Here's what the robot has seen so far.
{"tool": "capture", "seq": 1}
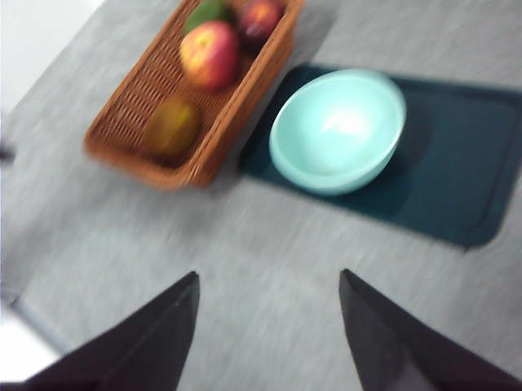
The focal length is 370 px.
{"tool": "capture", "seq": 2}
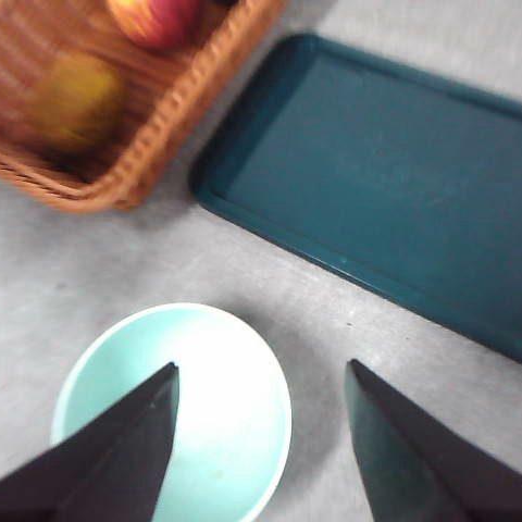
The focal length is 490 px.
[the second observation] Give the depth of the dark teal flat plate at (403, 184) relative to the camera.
Around 32.5 centimetres.

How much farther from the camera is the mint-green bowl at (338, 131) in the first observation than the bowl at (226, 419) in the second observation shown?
10.0 centimetres.

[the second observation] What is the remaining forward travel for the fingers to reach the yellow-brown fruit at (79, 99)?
Around 24.7 centimetres.

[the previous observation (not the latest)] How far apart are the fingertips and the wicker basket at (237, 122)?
Around 32.8 centimetres.

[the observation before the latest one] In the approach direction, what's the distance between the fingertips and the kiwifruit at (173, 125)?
Around 32.7 centimetres.

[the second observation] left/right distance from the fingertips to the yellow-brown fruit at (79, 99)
Left 12.3 centimetres.

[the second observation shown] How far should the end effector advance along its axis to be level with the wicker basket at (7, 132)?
Around 29.2 centimetres.

